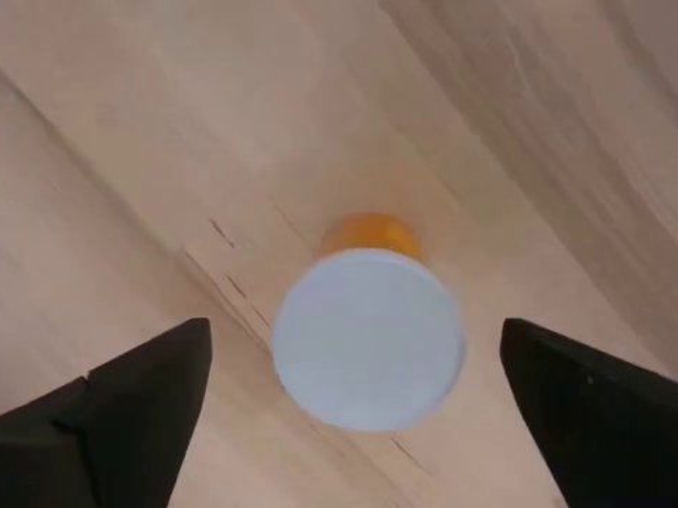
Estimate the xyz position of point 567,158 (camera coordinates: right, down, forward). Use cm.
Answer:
(7.6, -3.2, 15.5)

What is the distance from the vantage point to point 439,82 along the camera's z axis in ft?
0.50

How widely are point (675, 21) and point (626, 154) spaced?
0.04 m

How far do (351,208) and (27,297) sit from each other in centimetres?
14.1

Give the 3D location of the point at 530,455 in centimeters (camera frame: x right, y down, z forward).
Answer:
(7.7, 8.1, 18.6)

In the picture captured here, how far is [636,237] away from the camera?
0.526 feet

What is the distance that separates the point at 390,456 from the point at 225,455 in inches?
2.84

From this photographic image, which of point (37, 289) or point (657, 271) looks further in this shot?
point (37, 289)

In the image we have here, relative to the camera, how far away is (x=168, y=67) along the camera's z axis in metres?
0.16

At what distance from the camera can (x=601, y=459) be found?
0.08 metres

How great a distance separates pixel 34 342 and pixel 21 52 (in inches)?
4.61

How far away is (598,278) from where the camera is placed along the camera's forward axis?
0.17 m

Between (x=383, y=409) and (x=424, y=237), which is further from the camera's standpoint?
(x=424, y=237)

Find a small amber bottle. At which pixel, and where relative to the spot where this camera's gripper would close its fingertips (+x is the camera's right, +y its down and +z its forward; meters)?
[367, 335], offset (0.000, -0.001, -0.007)

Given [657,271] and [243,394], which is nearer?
[657,271]

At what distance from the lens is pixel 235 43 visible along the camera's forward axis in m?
0.15

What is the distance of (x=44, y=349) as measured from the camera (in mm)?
192

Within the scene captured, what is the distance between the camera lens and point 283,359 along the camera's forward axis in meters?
0.11
